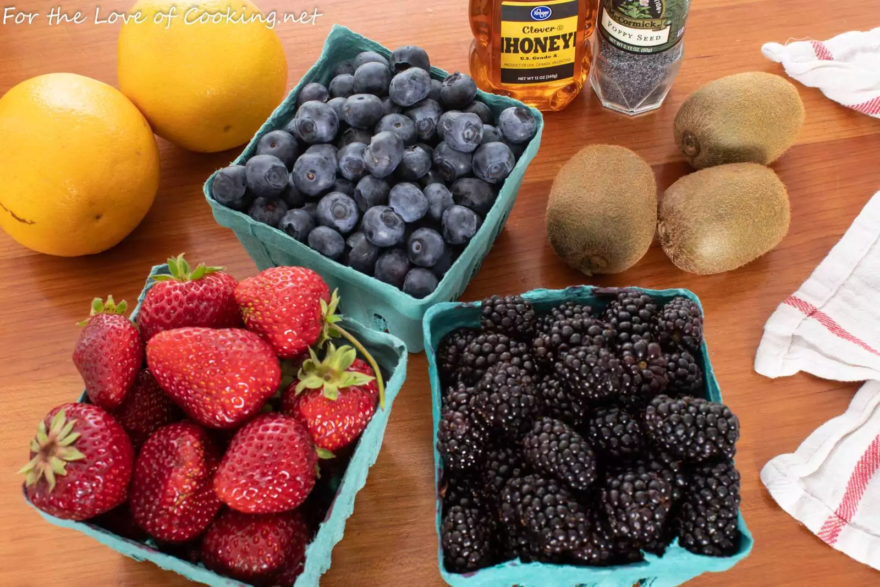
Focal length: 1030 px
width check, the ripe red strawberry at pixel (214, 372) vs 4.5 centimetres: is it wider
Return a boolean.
False

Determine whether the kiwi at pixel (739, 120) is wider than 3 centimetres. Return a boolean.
True

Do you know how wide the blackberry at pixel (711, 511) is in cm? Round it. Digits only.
2

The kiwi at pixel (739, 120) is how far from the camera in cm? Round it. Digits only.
49

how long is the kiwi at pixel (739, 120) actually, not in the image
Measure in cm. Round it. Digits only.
6

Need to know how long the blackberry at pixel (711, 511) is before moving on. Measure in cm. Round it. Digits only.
3

